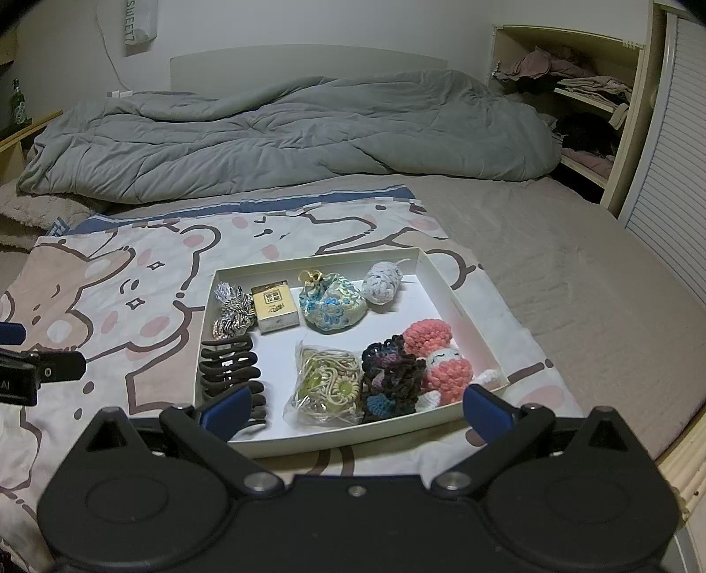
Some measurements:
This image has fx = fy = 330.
**Question:** If the frame were rotated by two half-turns, where would the blue floral pouch seen at (331,308) sit relative to the pink knit doll seen at (441,361), right or left?
**Answer:** left

**Question:** Which direction would be a mistaken instruction for sliding from the pink knit doll seen at (441,361) over to the blue floral pouch seen at (331,308) in this image, right or left?
**Answer:** right

